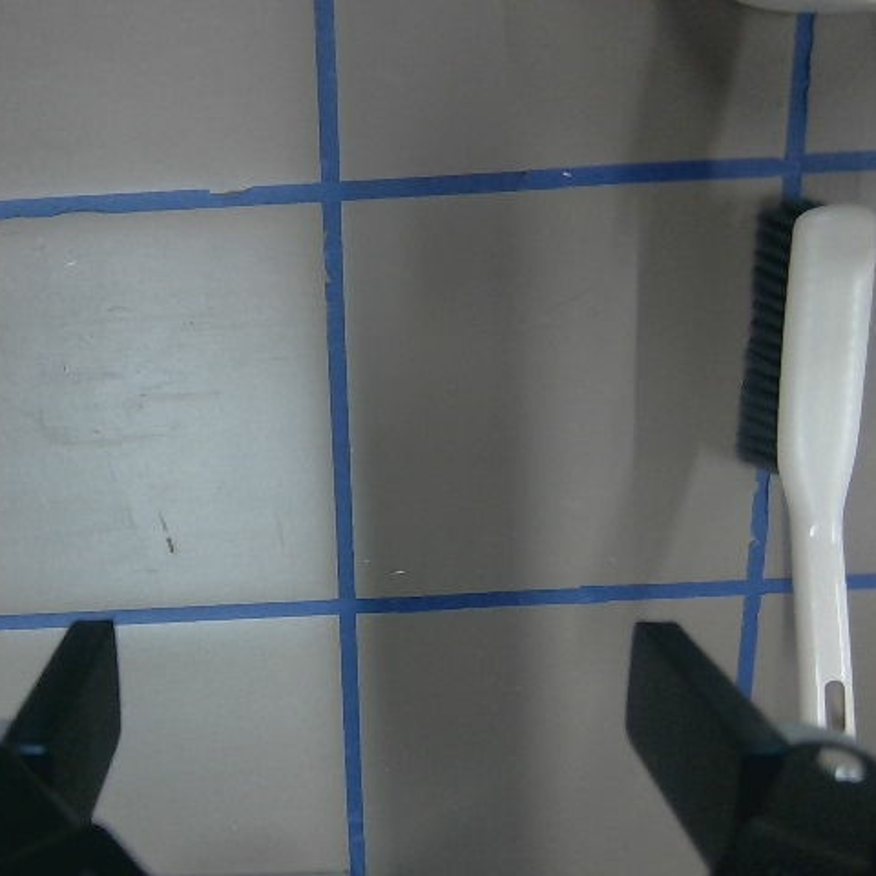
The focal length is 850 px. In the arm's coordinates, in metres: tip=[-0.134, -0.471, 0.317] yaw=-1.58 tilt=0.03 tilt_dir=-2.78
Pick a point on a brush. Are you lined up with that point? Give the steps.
Brush: at (809, 457)
Going straight down, the gripper lands at: (338, 370)
Offset right in the image ~ 0.230 m
Offset up in the image ~ -0.040 m
Image right, in the arm's axes = (cos(yaw), sin(yaw)) = (cos(-1.58), sin(-1.58)) = (-0.009, -1.000)
Image up, in the arm's axes = (-sin(yaw), cos(yaw)) = (1.000, -0.009)
Move = offset right * image right + offset up * image up = 0.230 * (-0.009, -1.000) + (-0.040) * (1.000, -0.009) = (-0.042, -0.230) m
New position = tip + move = (-0.134, -0.471) + (-0.042, -0.230) = (-0.176, -0.701) m
Length of the move = sqrt((-0.042)**2 + (-0.230)**2) = 0.234 m
Lined up (within 0.02 m)? 0.234 >= 0.02, so no
